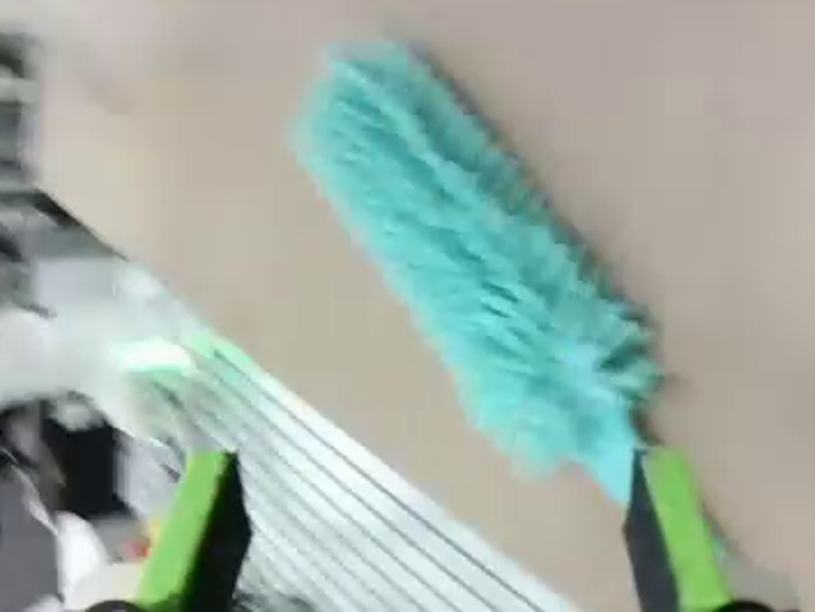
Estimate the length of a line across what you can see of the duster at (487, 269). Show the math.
Real size: about 10.4 cm
Endpoints: (420, 325), (557, 213)
Apparent size = sqrt((557 - 420)^2 + (325 - 213)^2) = 177 px
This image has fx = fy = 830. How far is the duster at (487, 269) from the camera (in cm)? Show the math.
Depth = focal length * real size / apparent size = 830 * 10.4 / 177 = 48.8 cm
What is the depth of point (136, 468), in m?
1.247
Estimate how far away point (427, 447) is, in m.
0.539
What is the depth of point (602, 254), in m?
0.426
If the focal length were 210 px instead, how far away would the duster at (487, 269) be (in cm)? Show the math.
Depth = focal length * real size / apparent size = 210 * 10.4 / 177 = 12.3 cm
